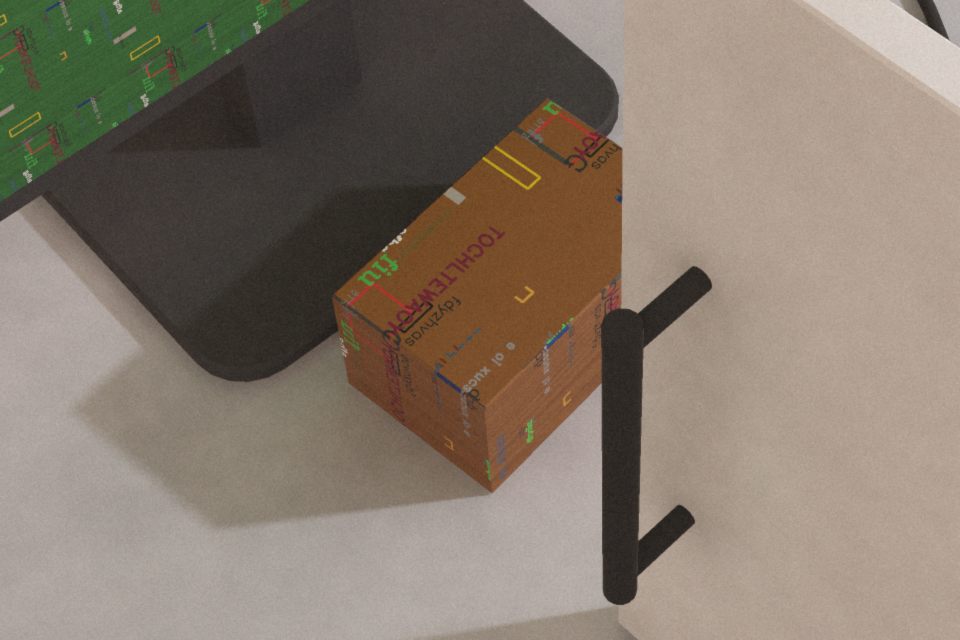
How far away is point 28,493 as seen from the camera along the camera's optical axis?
844 millimetres

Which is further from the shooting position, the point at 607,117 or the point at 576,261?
the point at 607,117

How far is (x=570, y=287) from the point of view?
80.6cm

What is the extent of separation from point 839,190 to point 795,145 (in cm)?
1.4

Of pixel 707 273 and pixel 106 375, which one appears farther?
pixel 106 375

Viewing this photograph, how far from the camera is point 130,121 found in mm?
832

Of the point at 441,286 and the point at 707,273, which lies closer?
the point at 707,273

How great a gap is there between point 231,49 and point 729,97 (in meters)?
0.380

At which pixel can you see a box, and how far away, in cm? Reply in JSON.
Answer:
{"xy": [495, 298], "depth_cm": 80.5}

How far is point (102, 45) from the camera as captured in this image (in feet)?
2.597

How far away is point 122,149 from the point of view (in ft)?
3.025

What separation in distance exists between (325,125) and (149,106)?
10.9cm

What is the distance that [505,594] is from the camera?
81.0cm

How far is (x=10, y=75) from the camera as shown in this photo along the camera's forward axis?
0.769m

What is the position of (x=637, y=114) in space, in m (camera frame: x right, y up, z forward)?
(0.039, 0.051, 0.540)

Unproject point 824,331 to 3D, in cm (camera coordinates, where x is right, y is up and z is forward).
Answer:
(8.6, -0.3, 53.8)

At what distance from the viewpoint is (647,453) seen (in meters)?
0.675

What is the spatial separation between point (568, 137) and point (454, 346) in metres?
0.105
